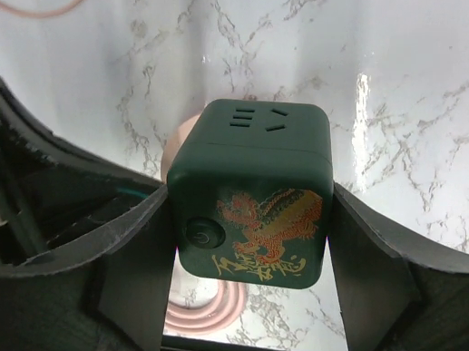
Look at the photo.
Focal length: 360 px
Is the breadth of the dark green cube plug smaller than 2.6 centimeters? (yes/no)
no
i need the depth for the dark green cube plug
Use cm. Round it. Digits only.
11
